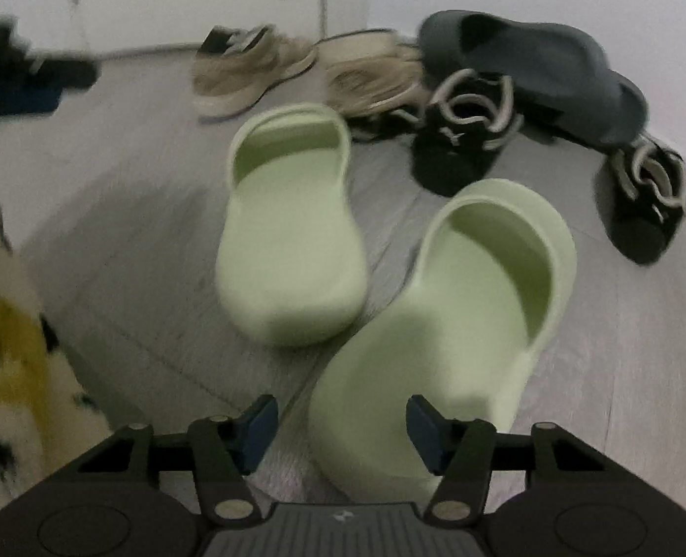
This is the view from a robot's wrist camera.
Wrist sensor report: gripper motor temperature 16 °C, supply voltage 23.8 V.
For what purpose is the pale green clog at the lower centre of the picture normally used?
It is normally worn on the foot as casual footwear.

Depth order question: does point <270, 310> come after point <234, 130> going away from the camera?
No

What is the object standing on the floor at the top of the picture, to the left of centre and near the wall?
A beige sneaker

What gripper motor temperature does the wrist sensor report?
16 °C

Estimate depth: point <438, 451>.
0.089 meters

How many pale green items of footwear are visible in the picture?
There are two pale green items of footwear.

Verify: the grey floor at <147, 234> has smaller depth from the camera than point <183, 304>.
No

